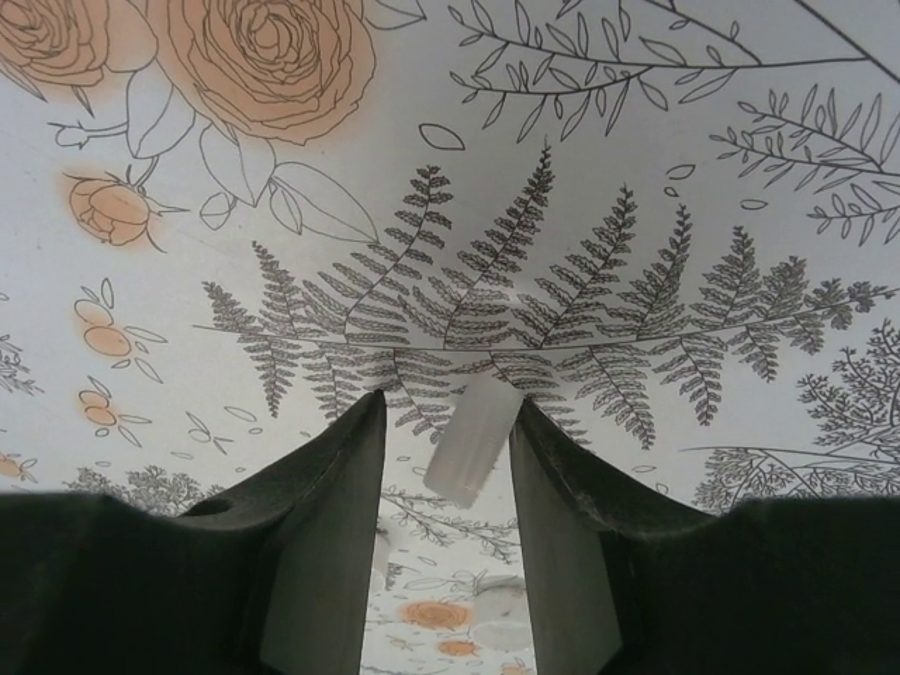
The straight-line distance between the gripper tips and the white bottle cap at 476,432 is 0.4 in.
